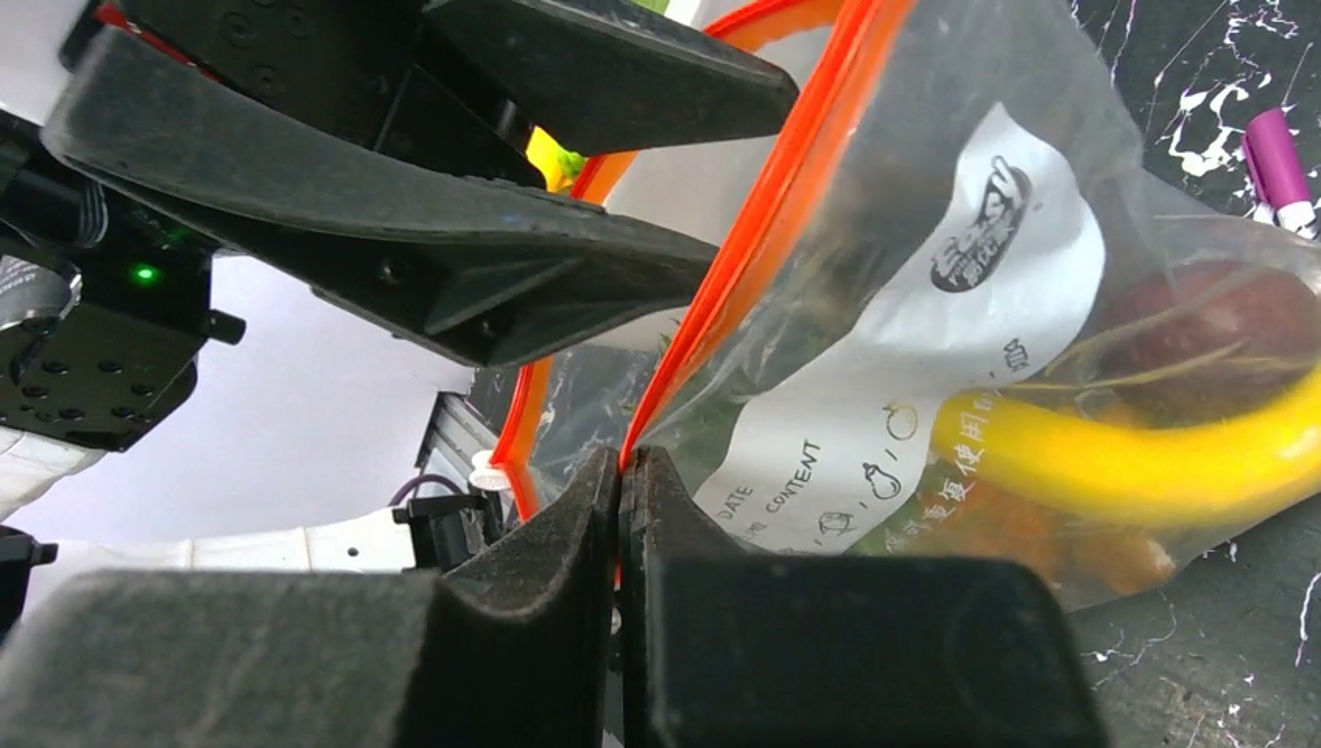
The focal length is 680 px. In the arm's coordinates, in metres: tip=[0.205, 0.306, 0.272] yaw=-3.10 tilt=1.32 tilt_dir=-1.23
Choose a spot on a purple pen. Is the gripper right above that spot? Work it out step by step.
Purple pen: pixel (1268, 141)
Going straight down, the gripper lands at: (1038, 526)
Gap right in the picture ≈ 0.115 m
Gap up in the picture ≈ 0.143 m
Picture right, in the arm's axes = (cos(yaw), sin(yaw)) = (cos(-3.10), sin(-3.10)) = (-0.999, -0.042)
Picture up, in the arm's axes = (-sin(yaw), cos(yaw)) = (0.042, -0.999)
Move = gap right * picture right + gap up * picture up = 0.115 * (-0.999, -0.042) + 0.143 * (0.042, -0.999) = (-0.109, -0.148) m
Goal = tip + move = (0.205, 0.306) + (-0.109, -0.148) = (0.096, 0.158) m
Distance to move = sqrt((-0.109)^2 + (-0.148)^2) = 0.184 m
Lined up (within 0.02 m)? 0.184 >= 0.02, so no
